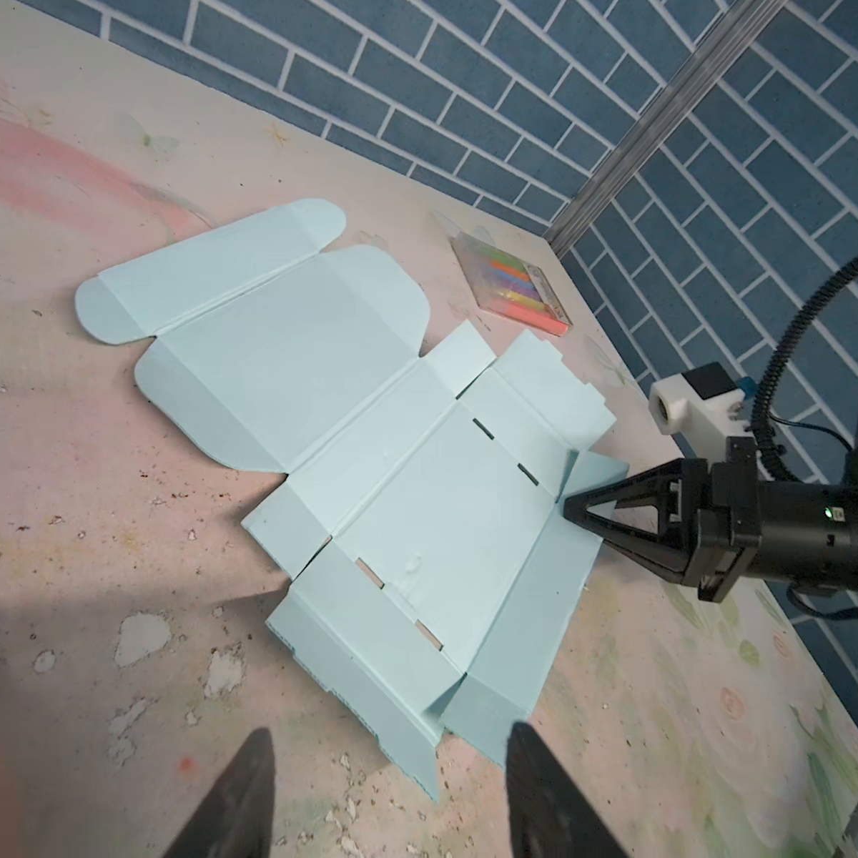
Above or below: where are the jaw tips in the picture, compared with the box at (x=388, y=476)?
The jaw tips appear below the box at (x=388, y=476) in the picture.
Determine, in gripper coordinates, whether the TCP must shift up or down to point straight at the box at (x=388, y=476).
The gripper should go down.
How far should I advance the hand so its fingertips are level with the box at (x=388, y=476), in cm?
20.4 centimeters in the pointing direction.
